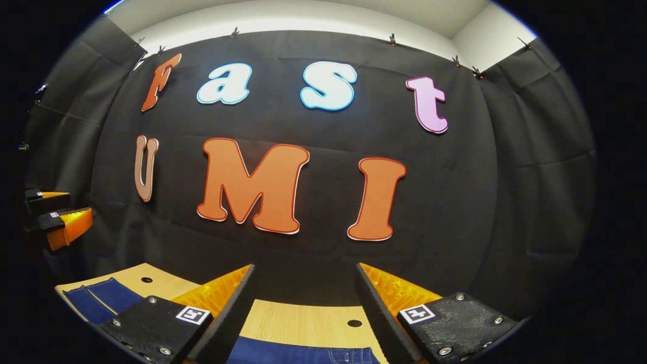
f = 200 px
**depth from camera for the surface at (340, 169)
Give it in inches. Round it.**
24 in.

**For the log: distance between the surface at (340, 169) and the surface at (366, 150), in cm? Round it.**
11 cm.

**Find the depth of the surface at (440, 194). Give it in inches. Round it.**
24 in.

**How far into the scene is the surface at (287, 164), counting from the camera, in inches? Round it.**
24 in.

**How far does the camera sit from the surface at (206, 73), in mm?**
616 mm.

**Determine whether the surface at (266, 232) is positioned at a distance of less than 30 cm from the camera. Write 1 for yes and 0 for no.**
0

